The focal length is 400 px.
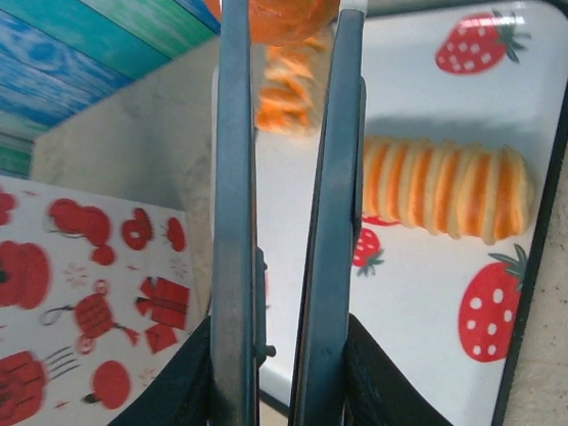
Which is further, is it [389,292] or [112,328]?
[112,328]

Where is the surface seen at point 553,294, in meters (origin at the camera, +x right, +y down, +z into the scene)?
(0.171, 0.052, 0.258)

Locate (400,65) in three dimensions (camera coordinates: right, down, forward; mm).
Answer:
(101, -127, 341)

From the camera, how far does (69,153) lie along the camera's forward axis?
0.693m

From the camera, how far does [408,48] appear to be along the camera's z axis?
34.0cm

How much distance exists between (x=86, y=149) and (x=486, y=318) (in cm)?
63.3

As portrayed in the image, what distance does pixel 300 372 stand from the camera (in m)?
0.070

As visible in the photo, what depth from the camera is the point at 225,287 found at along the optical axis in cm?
8.3

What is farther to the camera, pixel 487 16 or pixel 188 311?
pixel 188 311

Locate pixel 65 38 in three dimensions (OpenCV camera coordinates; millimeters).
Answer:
(-302, -242, 534)

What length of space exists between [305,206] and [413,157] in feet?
0.402

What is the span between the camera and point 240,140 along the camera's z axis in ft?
0.300

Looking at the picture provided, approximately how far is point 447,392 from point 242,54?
0.274 meters

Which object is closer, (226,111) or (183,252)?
(226,111)

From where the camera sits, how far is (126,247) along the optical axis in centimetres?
39.8

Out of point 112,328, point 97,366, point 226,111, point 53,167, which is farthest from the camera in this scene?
point 53,167

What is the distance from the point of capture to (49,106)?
2.342 ft

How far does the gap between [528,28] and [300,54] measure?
17.5 cm

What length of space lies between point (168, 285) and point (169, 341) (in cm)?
5.7

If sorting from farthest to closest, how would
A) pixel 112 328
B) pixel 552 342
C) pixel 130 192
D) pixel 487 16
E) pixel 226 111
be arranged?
1. pixel 130 192
2. pixel 112 328
3. pixel 487 16
4. pixel 552 342
5. pixel 226 111

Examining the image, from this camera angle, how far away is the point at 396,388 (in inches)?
2.66

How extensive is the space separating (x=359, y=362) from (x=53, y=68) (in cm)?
69.1

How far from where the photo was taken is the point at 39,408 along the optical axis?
28.9 centimetres
